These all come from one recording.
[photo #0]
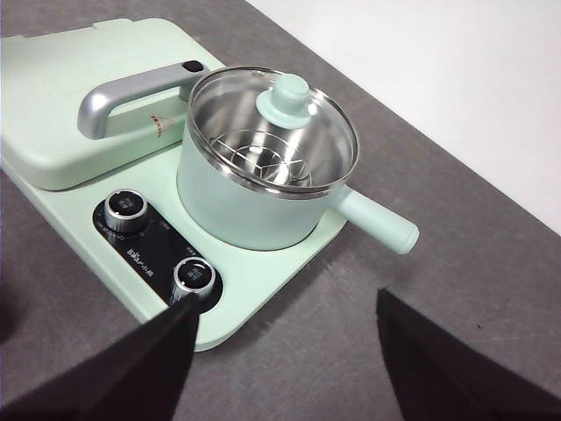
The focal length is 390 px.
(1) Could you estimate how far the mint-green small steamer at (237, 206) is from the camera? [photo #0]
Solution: About 0.323 metres from the camera.
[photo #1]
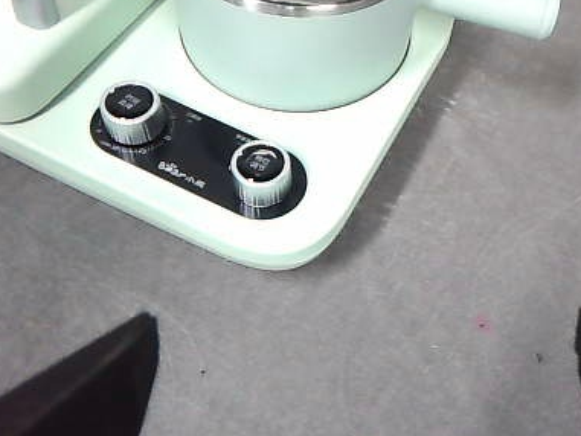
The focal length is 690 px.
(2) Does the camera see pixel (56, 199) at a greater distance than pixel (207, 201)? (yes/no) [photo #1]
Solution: yes
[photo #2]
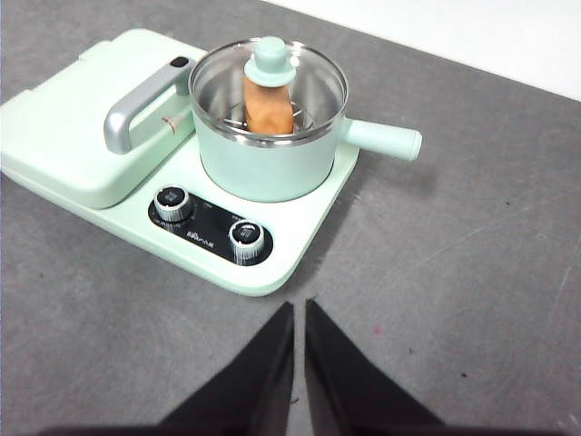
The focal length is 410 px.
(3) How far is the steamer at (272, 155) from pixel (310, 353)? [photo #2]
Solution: Approximately 0.286 metres.
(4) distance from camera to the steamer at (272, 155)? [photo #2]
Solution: Maybe 0.375 metres.
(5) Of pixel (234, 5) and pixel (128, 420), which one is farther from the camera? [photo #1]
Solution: I think pixel (234, 5).
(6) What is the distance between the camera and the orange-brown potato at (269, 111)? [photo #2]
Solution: Close to 0.405 metres.
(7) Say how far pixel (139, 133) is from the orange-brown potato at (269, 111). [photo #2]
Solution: Estimated: 0.139 metres.
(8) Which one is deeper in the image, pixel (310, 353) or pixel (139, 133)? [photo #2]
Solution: Pixel (139, 133) is deeper.
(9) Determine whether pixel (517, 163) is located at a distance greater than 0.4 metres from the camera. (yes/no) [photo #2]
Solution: yes
